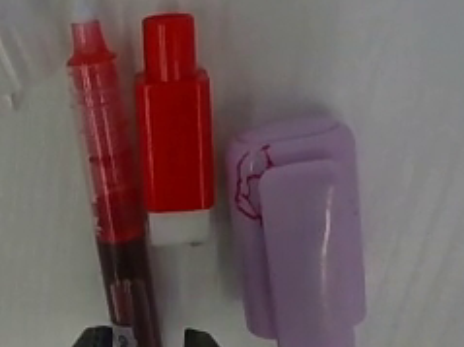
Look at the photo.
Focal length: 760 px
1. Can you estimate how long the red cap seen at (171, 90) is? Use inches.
About 1.4 inches
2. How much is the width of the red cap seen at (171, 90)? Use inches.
About 0.5 inches
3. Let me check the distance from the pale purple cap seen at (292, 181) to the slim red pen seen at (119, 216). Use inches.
About 1.3 inches
